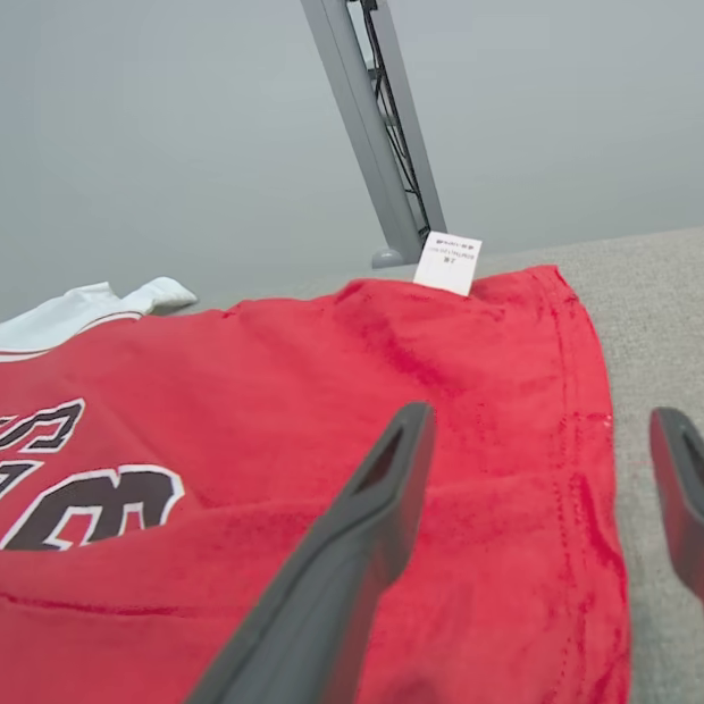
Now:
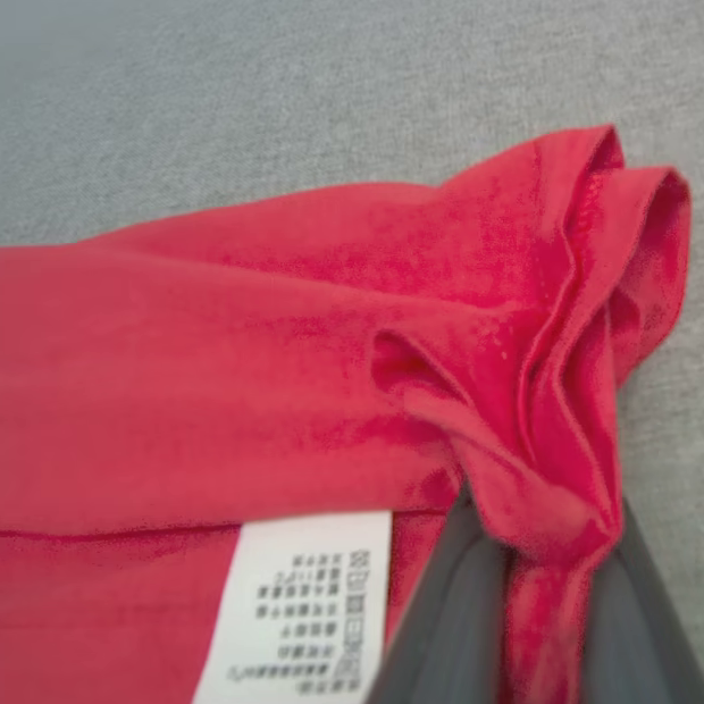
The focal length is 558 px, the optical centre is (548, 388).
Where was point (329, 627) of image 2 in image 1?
out of view
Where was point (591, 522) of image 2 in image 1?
moved
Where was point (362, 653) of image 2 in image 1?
out of view
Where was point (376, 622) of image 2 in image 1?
out of view
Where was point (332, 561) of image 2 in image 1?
out of view
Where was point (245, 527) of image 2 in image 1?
out of view
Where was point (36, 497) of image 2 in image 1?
out of view
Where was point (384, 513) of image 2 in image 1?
out of view
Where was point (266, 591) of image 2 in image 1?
out of view
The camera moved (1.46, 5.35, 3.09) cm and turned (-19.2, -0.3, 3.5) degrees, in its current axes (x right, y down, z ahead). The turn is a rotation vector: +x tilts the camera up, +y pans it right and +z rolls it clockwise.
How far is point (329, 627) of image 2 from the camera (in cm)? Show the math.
Same point in image 1: out of view, so can't triangulate
Depth by eye ≈ 8.0 cm
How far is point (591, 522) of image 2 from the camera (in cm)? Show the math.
Same point in image 1: it moved, so can't triangulate
Depth by eye ≈ 7.3 cm
